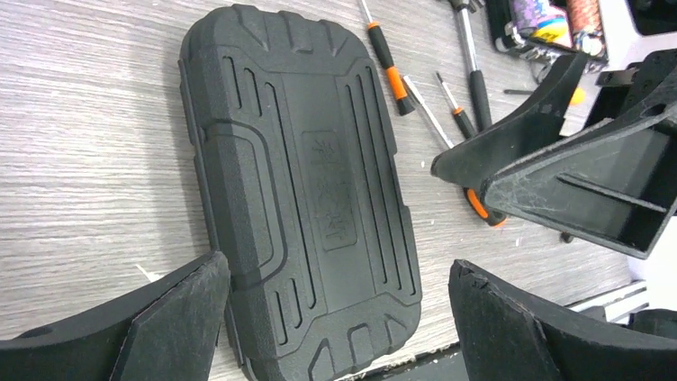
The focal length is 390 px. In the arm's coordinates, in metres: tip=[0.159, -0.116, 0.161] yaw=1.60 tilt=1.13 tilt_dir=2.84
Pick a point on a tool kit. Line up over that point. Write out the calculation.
Tool kit: pixel (292, 135)
Where the gripper would land: (249, 269)
Gap right in the picture ≈ 0.023 m
Gap up in the picture ≈ 0.083 m
Picture right, in the arm's axes = (cos(yaw), sin(yaw)) = (cos(1.60), sin(1.60)) = (-0.029, 1.000)
Picture up, in the arm's axes = (-sin(yaw), cos(yaw)) = (-1.000, -0.029)
Move = gap right × picture right + gap up × picture up = 0.023 × (-0.029, 1.000) + 0.083 × (-1.000, -0.029) = (-0.084, 0.021) m
New position = tip + move = (0.159, -0.116) + (-0.084, 0.021) = (0.075, -0.095) m
Distance to move = √((-0.084)² + 0.021²) = 0.087 m
Lined up before the move (within 0.02 m)? 0.087 ≥ 0.02, so no
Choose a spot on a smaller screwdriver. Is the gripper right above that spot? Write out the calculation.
Smaller screwdriver: pixel (379, 44)
Where the gripper would land: (249, 269)
Gap right in the picture ≈ 0.147 m
Gap up in the picture ≈ 0.224 m
Picture right, in the arm's axes = (cos(yaw), sin(yaw)) = (cos(1.60), sin(1.60)) = (-0.029, 1.000)
Picture up, in the arm's axes = (-sin(yaw), cos(yaw)) = (-1.000, -0.029)
Move = gap right × picture right + gap up × picture up = 0.147 × (-0.029, 1.000) + 0.224 × (-1.000, -0.029) = (-0.228, 0.141) m
New position = tip + move = (0.159, -0.116) + (-0.228, 0.141) = (-0.069, 0.025) m
Distance to move = √((-0.228)² + 0.141²) = 0.268 m
Lined up (within 0.02 m)? 0.268 ≥ 0.02, so no
